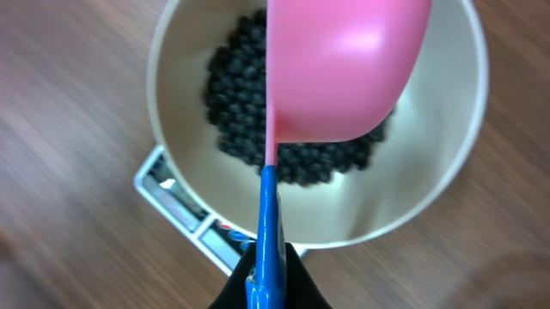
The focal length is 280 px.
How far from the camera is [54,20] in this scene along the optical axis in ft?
0.883

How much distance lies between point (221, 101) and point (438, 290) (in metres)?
0.239

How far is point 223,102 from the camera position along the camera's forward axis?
19.2 centimetres

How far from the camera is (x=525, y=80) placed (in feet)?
0.716

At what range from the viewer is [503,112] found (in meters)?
0.222

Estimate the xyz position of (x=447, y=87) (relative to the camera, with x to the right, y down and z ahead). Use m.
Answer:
(0.094, -0.036, 0.149)

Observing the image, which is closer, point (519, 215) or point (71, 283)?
point (519, 215)

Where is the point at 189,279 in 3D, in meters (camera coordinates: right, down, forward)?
(-0.079, 0.121, 0.267)

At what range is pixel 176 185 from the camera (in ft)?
0.794

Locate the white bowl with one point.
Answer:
(163, 103)

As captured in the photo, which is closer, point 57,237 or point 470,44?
point 470,44

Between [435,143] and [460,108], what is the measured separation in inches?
0.88

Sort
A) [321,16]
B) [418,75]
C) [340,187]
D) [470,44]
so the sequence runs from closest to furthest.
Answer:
1. [321,16]
2. [470,44]
3. [418,75]
4. [340,187]

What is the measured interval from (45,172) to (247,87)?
243 millimetres

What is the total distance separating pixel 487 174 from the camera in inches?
8.89

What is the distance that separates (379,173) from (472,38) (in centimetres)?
9.0

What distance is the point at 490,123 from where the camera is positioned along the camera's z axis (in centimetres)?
22.3

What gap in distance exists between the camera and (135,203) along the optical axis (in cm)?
26.9
